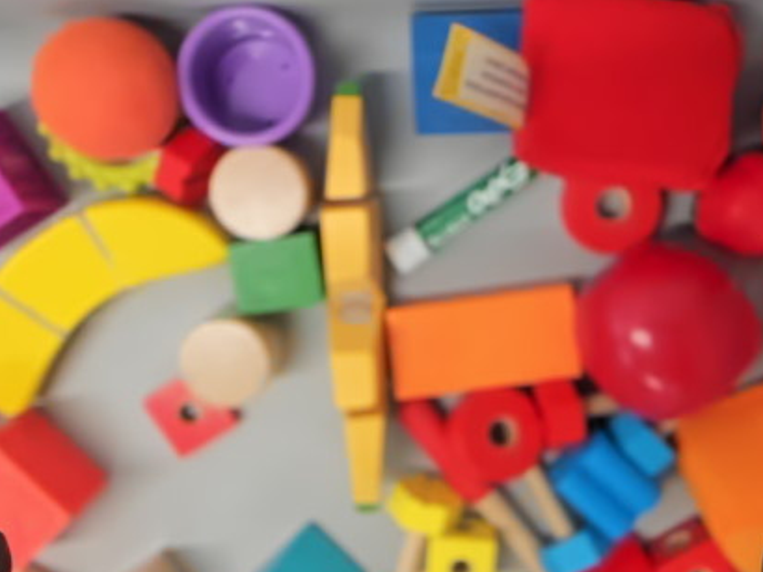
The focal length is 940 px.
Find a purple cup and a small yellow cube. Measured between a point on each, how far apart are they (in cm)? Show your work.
Purple cup: at (248, 73), depth ≈ 43.9 cm
Small yellow cube: at (462, 565), depth ≈ 47.4 cm
Gap in the image plane ≈ 25.9 cm
Depth gap = 47.4 − 43.9 = 3.5 cm
Total distance = √(gap in the image plane² + depth gap²) = √(25.9² + 3.5²) = 26.1 cm
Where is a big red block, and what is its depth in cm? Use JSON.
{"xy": [629, 77], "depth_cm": 39.0}
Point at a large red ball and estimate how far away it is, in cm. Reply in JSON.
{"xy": [667, 326], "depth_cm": 40.2}
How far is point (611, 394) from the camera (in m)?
0.428
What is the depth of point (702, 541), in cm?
46.4
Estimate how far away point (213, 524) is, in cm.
49.1
